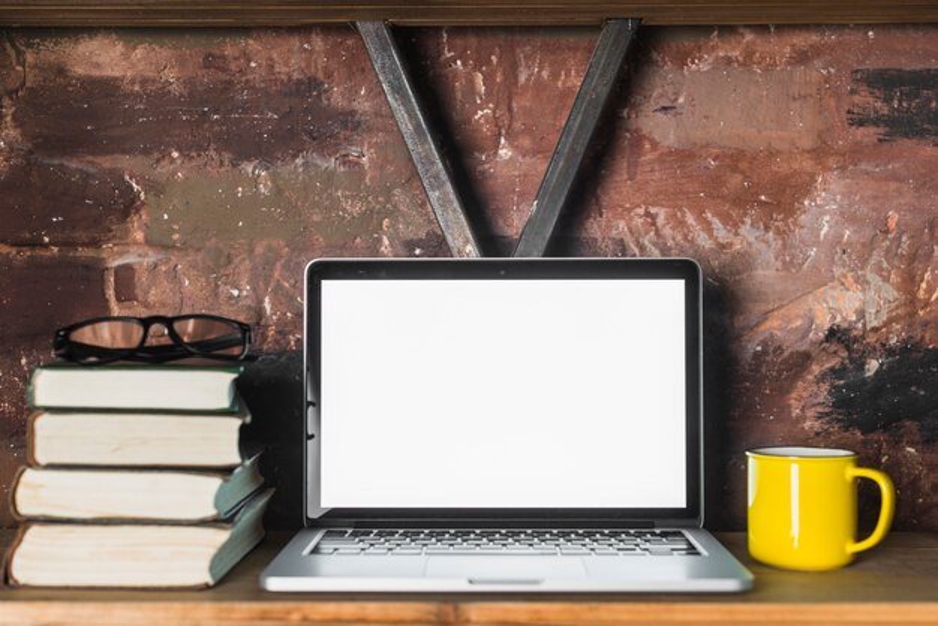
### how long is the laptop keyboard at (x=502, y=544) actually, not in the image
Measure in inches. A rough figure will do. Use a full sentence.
Lengthwise, the laptop keyboard at (x=502, y=544) comes in at around 11 inches.

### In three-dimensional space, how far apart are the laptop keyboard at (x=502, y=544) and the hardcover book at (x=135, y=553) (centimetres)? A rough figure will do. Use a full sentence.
The distance of the laptop keyboard at (x=502, y=544) from the hardcover book at (x=135, y=553) is about 26 centimetres.

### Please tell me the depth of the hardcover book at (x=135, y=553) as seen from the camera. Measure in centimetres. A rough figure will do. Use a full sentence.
Seen from the camera, the hardcover book at (x=135, y=553) lies at a depth of 90 centimetres.

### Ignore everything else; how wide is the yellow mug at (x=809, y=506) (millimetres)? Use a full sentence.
The yellow mug at (x=809, y=506) is approximately 85 millimetres in width.

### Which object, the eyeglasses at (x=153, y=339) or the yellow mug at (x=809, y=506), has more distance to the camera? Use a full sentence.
Ranking the eyeglasses at (x=153, y=339) and the yellow mug at (x=809, y=506) by depth, the farther comes out as the eyeglasses.

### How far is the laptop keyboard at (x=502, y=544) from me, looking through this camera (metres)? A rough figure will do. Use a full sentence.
In this image, the depth of the laptop keyboard at (x=502, y=544) is roughly 0.97 metres.

